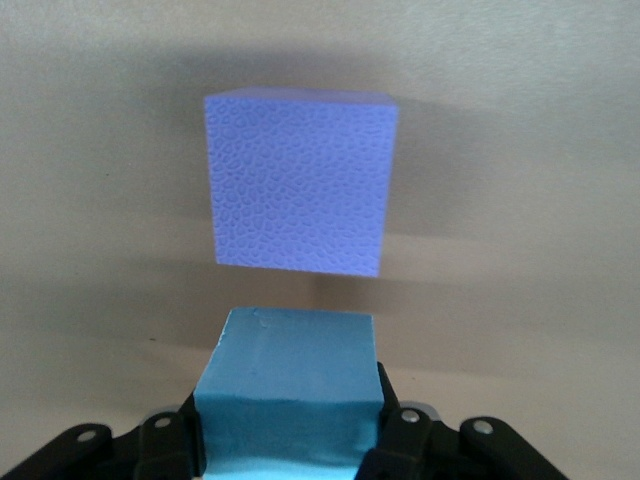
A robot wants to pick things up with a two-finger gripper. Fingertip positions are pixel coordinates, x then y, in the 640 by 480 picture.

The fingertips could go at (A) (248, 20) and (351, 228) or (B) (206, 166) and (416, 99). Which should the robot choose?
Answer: B

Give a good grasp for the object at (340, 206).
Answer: [[200, 156], [413, 204]]

